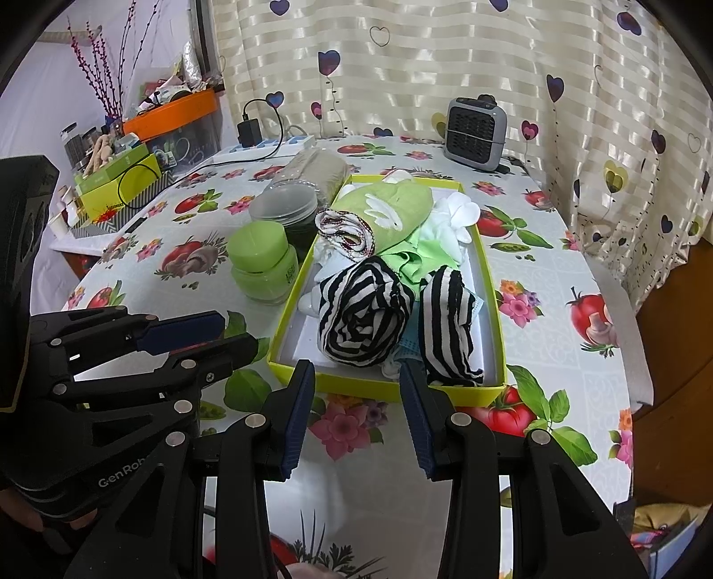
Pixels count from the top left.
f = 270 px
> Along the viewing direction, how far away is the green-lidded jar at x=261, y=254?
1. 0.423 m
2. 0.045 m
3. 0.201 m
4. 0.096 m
3.
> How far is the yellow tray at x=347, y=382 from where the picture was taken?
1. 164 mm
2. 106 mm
1.
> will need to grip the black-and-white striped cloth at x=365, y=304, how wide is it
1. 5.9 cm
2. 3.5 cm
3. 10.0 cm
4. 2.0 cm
1.
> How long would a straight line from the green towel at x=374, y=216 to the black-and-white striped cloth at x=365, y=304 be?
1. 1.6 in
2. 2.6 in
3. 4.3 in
2.
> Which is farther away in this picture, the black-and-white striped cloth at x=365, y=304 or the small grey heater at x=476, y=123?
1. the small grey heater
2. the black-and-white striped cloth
1.
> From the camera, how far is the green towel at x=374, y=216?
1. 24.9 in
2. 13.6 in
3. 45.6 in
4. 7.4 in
4.
